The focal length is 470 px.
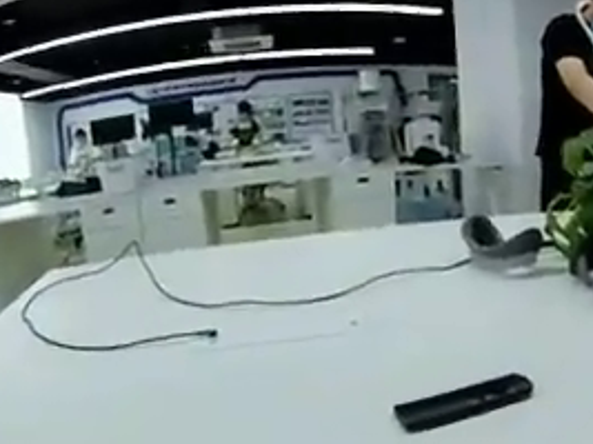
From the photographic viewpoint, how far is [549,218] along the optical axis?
2.613 feet

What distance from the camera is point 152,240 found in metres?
2.645

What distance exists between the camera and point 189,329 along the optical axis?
68.5cm

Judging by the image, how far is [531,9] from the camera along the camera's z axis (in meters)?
2.502

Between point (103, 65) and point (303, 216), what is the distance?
123.81 inches

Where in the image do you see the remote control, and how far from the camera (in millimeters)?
(465, 402), 412 millimeters

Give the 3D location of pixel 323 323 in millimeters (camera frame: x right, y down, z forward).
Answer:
(38, 146, 670)

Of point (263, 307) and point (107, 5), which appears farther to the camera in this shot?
point (107, 5)

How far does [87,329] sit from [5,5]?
3926 millimetres

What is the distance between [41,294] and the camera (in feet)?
3.073

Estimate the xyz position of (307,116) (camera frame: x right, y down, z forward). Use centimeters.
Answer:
(10.9, -113.6, 497.3)

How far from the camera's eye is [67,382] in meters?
0.538

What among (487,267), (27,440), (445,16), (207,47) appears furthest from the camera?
(207,47)

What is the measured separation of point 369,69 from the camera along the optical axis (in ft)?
16.371

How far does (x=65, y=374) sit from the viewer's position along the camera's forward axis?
562 mm

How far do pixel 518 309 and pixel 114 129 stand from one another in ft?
16.548

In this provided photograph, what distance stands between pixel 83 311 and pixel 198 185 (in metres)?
1.913

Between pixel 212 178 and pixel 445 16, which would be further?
pixel 445 16
